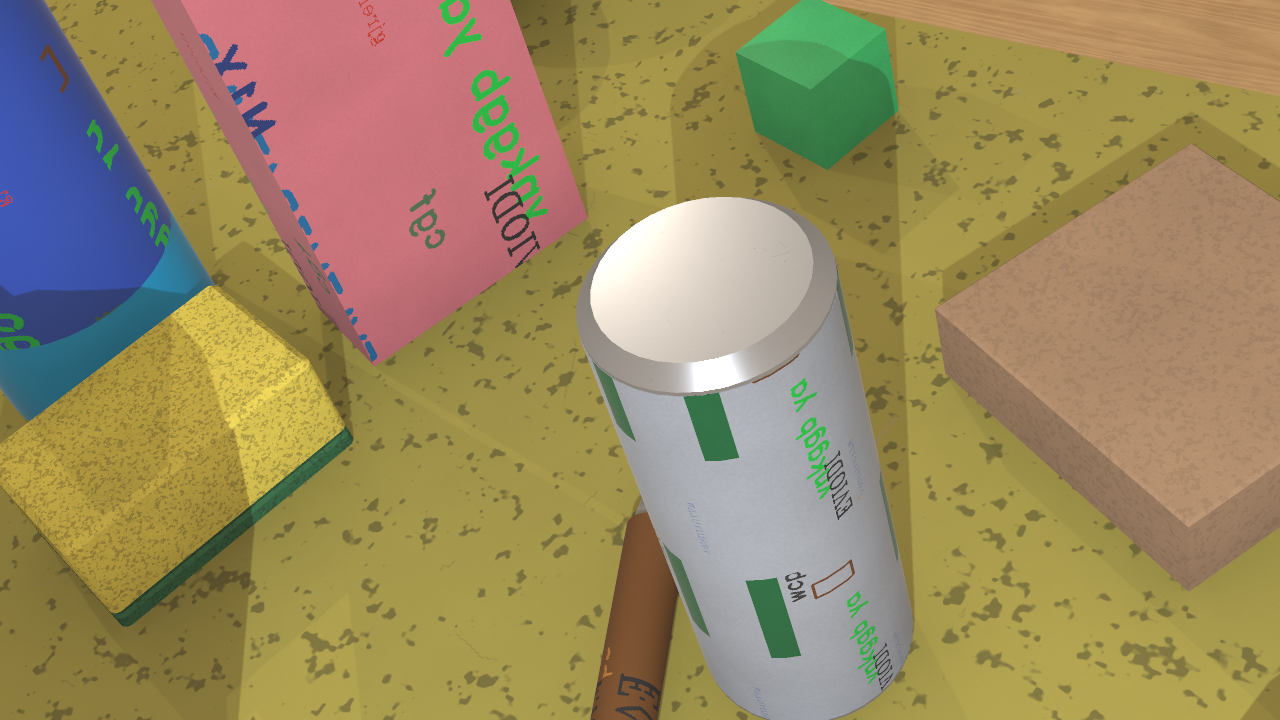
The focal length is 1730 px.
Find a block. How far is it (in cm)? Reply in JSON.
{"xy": [818, 81], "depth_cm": 52.8}
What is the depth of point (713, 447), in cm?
33.9
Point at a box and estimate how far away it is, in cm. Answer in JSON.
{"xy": [1144, 359], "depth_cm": 43.5}
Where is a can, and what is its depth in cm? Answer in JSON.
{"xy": [753, 450], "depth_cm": 34.0}
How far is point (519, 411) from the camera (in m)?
0.513
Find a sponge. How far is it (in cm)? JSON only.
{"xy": [171, 451], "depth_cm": 48.1}
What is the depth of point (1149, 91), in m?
0.540
